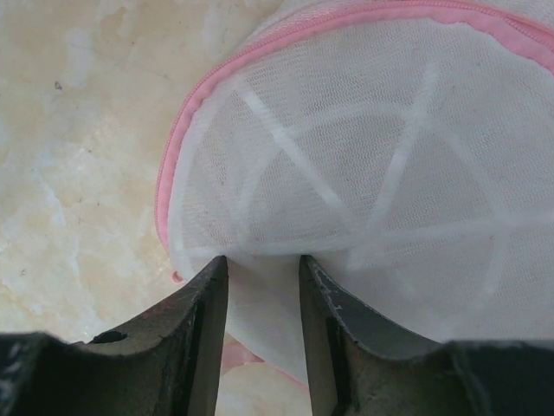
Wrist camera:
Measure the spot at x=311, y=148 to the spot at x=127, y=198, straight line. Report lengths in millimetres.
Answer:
92mm
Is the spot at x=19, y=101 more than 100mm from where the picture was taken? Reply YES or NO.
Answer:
YES
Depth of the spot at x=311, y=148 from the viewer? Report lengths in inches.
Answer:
5.2in
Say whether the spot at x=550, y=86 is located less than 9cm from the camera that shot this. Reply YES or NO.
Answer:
NO
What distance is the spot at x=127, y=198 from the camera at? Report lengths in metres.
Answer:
0.172m
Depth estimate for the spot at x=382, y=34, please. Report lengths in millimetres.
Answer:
123mm
